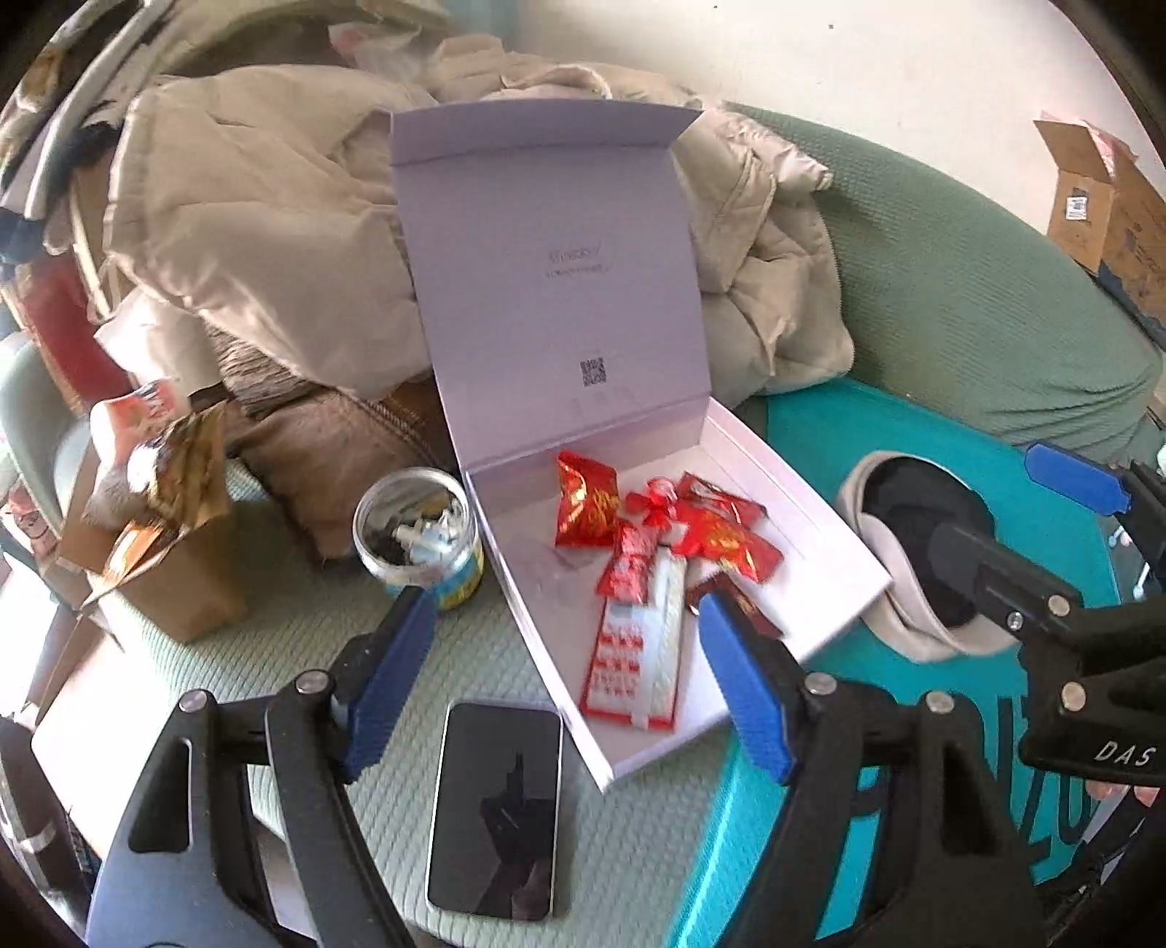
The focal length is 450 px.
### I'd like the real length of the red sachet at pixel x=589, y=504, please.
6.5 centimetres

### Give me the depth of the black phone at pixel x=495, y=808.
19.7 centimetres

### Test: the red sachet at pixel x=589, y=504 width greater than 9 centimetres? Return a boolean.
false

